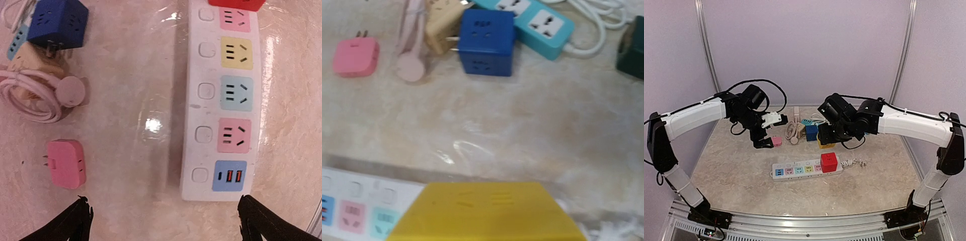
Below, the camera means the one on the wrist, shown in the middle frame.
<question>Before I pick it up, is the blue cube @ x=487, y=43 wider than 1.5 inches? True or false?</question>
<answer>True.</answer>
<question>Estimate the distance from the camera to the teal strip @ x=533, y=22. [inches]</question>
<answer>Approx. 11.8 inches.</answer>
